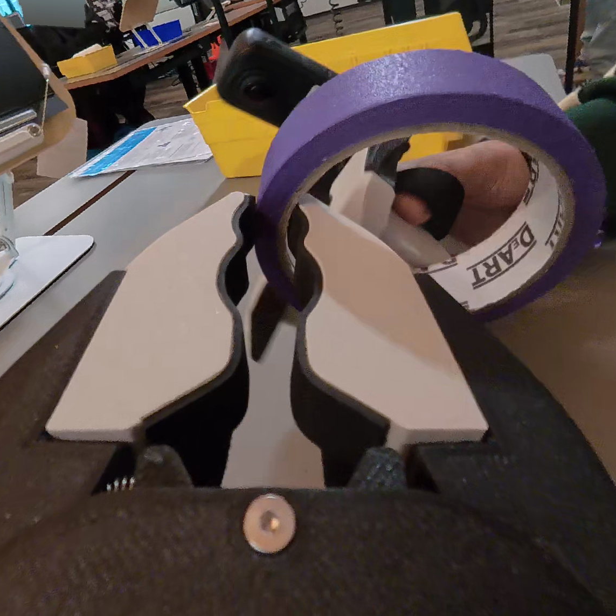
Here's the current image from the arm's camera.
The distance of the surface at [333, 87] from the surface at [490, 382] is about 0.077m.
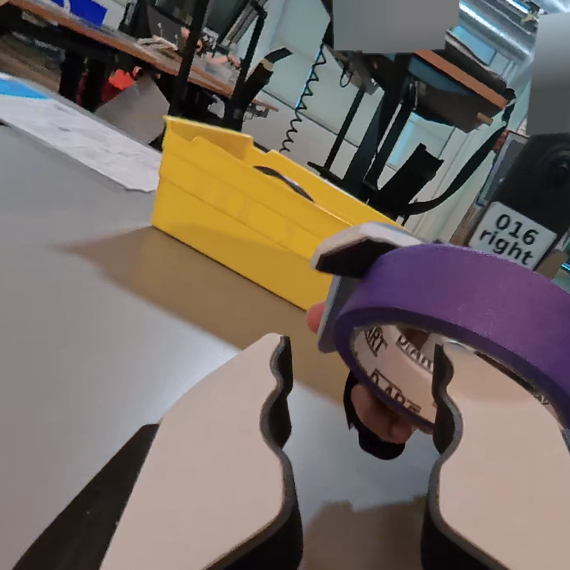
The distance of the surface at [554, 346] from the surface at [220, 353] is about 0.260m.
